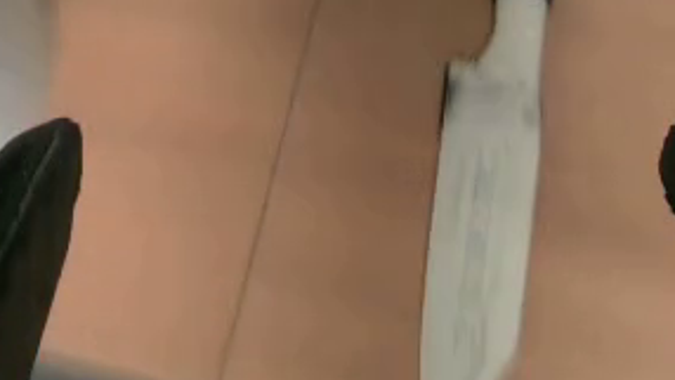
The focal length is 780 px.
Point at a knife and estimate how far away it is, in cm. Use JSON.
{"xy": [496, 166], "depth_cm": 35.3}
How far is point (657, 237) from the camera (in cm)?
35.5
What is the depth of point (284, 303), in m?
0.356
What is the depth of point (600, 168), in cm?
36.3
